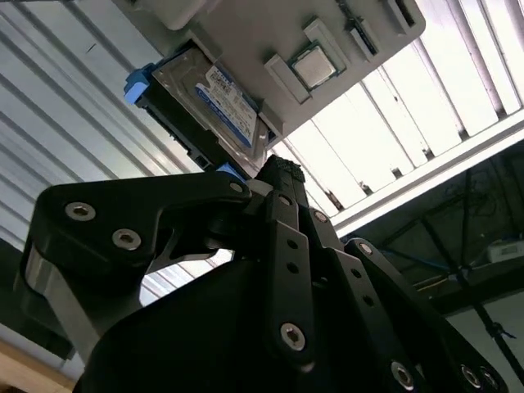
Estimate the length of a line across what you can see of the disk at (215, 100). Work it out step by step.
Actual span ~ 9.8 cm
Edges: (174, 58), (265, 151)
Span in the image = sqrt((265 - 174)**2 + (151 - 58)**2) = 130 px
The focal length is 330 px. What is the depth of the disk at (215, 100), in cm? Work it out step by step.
Distance from the camera = focal length * actual span / span in the image = 330 * 9.8 / 130 = 24.9 cm
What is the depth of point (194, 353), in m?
0.060
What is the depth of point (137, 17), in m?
0.306
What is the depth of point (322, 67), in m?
0.308
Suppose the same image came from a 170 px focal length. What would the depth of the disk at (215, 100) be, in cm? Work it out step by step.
Distance from the camera = focal length * actual span / span in the image = 170 * 9.8 / 130 = 12.8 cm
